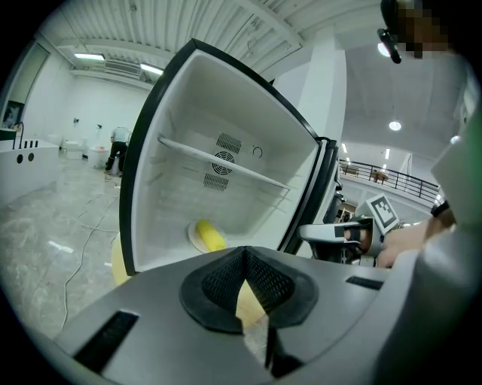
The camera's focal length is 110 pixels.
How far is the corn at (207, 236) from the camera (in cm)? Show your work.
Physical size ≈ 5.6 cm
Edges: (202, 241), (217, 230)
Size in pixels = √((217 - 202)² + (241 - 230)²) = 19 px
Depth = focal length · physical size / size in pixels = 110 · 5.6 / 19 = 32.4 cm
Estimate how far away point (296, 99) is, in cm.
53.4
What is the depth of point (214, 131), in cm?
34.5
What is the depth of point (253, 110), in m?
0.251
